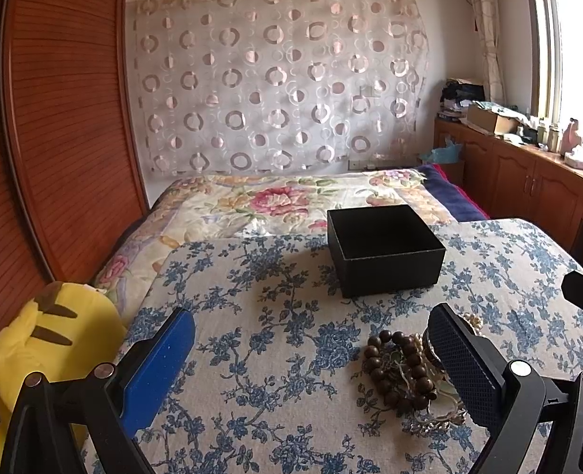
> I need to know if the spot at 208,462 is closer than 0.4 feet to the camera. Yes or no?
no
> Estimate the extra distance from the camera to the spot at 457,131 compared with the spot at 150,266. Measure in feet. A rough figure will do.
about 3 feet
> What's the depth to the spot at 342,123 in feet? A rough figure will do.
about 7 feet
